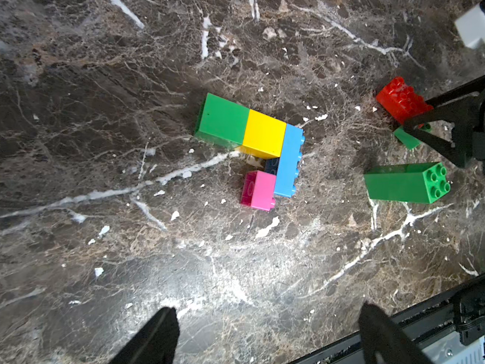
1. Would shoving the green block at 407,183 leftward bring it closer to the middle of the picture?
Yes.
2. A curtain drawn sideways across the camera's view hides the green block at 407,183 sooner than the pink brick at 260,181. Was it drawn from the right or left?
Right.
